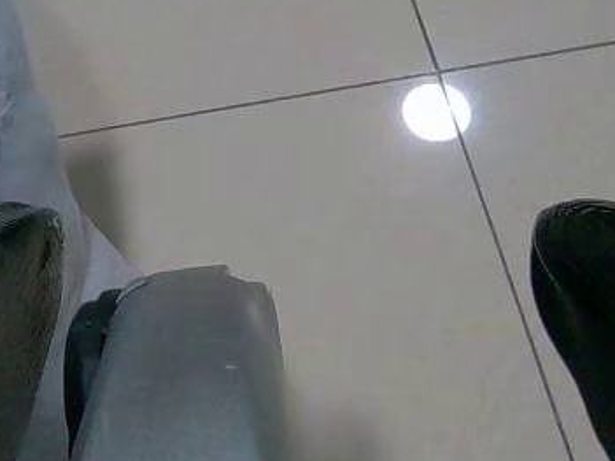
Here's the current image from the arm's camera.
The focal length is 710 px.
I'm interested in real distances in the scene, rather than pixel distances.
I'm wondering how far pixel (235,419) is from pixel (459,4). Approximately 0.657 metres
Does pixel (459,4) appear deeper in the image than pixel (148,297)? Yes
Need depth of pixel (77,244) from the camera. Approximately 0.439 metres
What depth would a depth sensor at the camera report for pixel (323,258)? Approximately 0.637 metres
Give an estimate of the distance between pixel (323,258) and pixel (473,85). Approximately 0.237 metres
